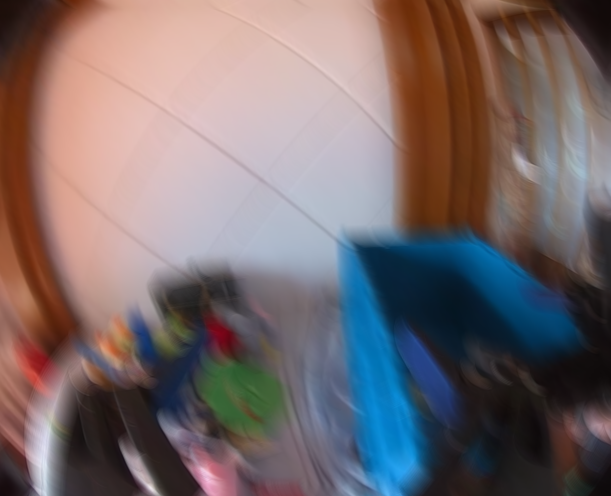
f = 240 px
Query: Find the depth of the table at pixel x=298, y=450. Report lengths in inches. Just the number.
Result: 14.3
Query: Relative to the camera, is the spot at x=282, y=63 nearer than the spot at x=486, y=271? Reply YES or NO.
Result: NO
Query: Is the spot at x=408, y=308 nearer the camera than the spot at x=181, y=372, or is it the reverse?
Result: spot at x=181, y=372
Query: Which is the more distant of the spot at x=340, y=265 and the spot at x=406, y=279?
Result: spot at x=340, y=265
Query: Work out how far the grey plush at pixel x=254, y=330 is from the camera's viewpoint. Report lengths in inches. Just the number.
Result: 23.2
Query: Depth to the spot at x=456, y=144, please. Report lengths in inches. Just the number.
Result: 25.6
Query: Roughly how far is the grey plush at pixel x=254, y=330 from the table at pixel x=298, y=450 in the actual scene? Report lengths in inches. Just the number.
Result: 12.9
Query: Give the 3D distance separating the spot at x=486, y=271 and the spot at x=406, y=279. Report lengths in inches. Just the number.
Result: 9.2
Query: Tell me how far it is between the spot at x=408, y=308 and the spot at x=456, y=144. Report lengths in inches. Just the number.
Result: 24.2
